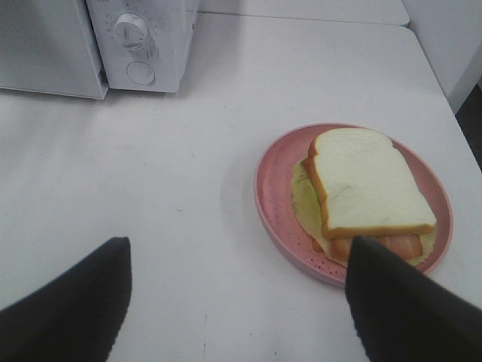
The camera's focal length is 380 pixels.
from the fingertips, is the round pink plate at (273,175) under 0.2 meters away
Nope.
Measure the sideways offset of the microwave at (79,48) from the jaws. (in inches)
That's 7 inches to the left.
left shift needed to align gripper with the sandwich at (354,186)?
Nope.
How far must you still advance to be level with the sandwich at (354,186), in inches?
10 inches in the pointing direction.
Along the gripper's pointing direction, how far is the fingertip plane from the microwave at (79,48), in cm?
39 centimeters ahead.
